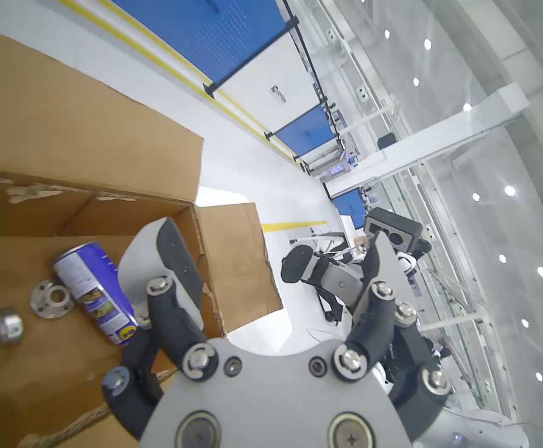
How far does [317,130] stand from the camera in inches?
145.59

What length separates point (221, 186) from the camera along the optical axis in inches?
72.65

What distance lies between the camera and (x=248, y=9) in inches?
61.29

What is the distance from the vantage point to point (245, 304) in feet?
1.18

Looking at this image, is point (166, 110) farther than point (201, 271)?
Yes

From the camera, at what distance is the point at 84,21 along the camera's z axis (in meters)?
1.14

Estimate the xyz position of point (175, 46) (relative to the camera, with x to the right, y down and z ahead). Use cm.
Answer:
(-91.3, -157.9, 170.0)

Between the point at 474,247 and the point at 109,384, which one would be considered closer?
the point at 109,384

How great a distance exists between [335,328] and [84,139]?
3.38 meters

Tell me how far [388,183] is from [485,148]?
2256 mm

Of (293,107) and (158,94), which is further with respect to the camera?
(293,107)

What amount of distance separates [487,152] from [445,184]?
1.18 m

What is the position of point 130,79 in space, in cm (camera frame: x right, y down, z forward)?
(-103.5, -101.0, 134.0)

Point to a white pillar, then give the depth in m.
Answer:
[463, 135], 4.142 m

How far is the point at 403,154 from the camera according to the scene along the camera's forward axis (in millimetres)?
4922

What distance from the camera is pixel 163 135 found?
295 millimetres

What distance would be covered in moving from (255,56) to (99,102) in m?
2.39

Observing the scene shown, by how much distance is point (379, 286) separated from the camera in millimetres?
82
